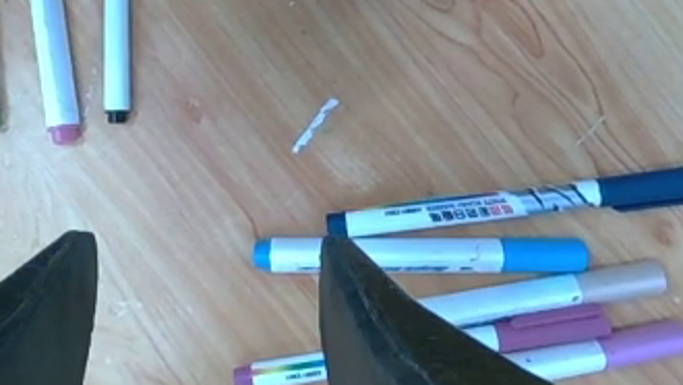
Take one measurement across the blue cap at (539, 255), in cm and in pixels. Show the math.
Actual size ≈ 3.0 cm
Endpoints: (503, 255), (588, 255)
Size in pixels = 588 − 503 = 85 px
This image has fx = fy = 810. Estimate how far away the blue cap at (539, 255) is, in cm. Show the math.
Depth = focal length × actual size / size in pixels = 810 × 3.0 / 85 = 28.6 cm
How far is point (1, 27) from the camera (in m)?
0.326
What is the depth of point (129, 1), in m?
0.315
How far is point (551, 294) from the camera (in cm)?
29.2
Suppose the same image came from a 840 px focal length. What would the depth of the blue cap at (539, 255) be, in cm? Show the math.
Depth = focal length × actual size / size in pixels = 840 × 3.0 / 85 = 29.6 cm
